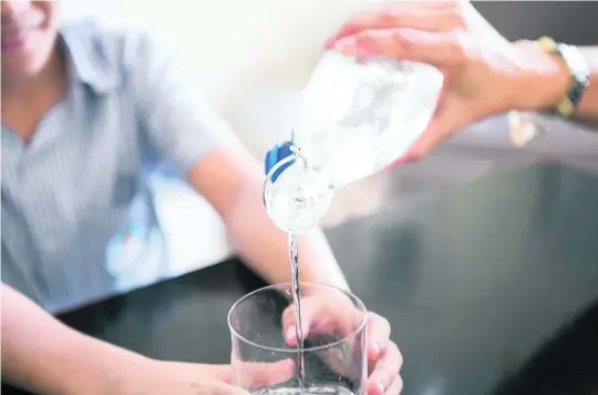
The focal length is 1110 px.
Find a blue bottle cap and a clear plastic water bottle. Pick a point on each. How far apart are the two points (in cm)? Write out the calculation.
Blue bottle cap: pixel (278, 158), depth ≈ 73.8 cm
Clear plastic water bottle: pixel (346, 133), depth ≈ 79.3 cm
Gap in the image plane ≈ 5.1 cm
Depth gap = 79.3 − 73.8 = 5.5 cm
Total distance = √(gap in the image plane² + depth gap²) = √(5.1² + 5.5²) = 7.5 cm
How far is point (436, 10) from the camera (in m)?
0.868
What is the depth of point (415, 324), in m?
0.821
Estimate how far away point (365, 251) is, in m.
0.932
